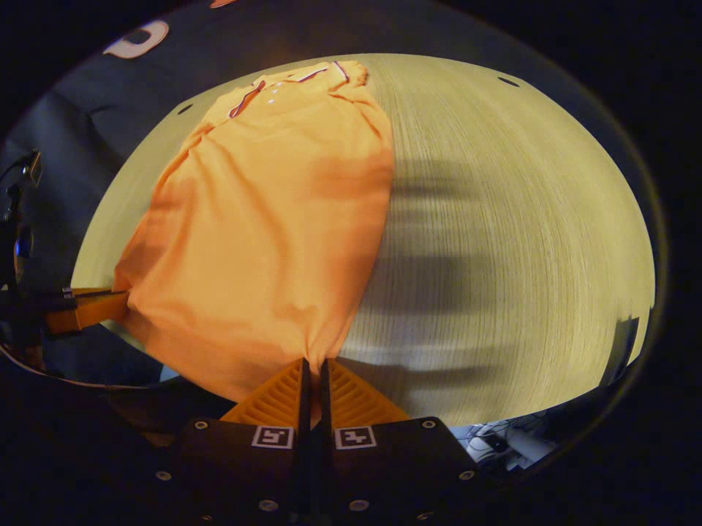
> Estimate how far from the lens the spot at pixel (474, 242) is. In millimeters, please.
around 145mm
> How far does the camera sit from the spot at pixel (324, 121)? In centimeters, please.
around 21.5cm
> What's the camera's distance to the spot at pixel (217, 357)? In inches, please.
around 5.6in
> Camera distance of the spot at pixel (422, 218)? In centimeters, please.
around 15.7cm
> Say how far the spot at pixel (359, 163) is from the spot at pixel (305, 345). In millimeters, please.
around 164mm
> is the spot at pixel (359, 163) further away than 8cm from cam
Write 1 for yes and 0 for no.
1
